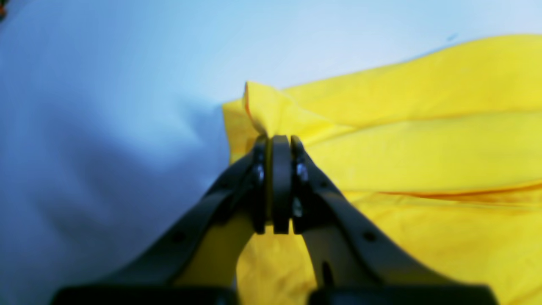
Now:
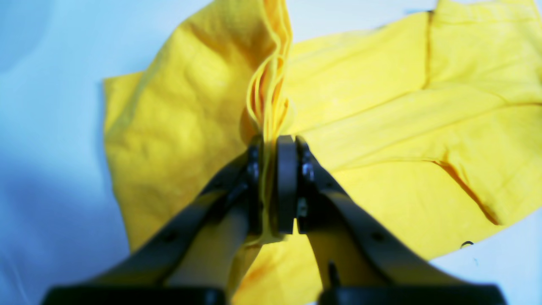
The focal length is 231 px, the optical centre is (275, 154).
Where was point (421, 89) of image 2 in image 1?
out of view
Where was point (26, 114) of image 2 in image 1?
out of view
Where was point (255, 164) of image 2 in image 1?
on the gripper
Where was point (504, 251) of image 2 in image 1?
out of view
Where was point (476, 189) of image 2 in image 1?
out of view
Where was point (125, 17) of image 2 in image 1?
out of view
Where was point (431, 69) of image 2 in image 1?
out of view
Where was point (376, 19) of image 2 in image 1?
out of view
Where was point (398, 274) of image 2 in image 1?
on the gripper
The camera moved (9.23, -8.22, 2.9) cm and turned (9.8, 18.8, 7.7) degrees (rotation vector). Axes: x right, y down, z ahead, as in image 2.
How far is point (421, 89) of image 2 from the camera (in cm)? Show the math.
Same point in image 1: out of view, so can't triangulate
Depth by eye ~ 22.6 cm
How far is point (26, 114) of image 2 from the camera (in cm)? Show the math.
Same point in image 1: out of view, so can't triangulate
Depth by eye ~ 18.4 cm
